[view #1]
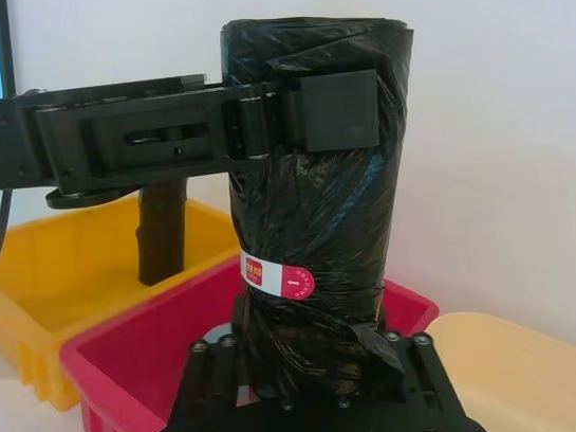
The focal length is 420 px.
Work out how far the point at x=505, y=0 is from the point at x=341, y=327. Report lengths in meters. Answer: 0.338 m
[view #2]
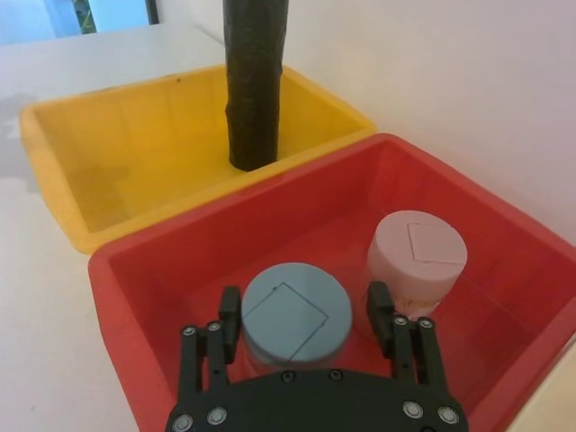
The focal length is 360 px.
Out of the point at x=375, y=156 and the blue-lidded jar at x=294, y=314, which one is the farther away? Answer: the point at x=375, y=156
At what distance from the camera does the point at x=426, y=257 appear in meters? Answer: 0.183 m
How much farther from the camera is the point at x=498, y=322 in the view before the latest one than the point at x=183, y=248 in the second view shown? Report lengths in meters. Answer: 0.109 m
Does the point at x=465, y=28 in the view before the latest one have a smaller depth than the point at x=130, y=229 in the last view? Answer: no
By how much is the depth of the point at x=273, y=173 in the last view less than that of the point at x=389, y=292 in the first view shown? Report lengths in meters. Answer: 0.130 m
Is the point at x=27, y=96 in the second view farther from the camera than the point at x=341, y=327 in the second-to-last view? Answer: yes
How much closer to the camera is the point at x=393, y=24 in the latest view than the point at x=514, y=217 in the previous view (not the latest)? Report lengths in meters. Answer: 0.051 m
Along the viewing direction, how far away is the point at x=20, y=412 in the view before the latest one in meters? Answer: 0.288 m
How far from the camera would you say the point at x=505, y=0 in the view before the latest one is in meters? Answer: 0.334 m
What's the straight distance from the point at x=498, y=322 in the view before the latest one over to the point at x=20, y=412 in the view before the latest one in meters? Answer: 0.358 m
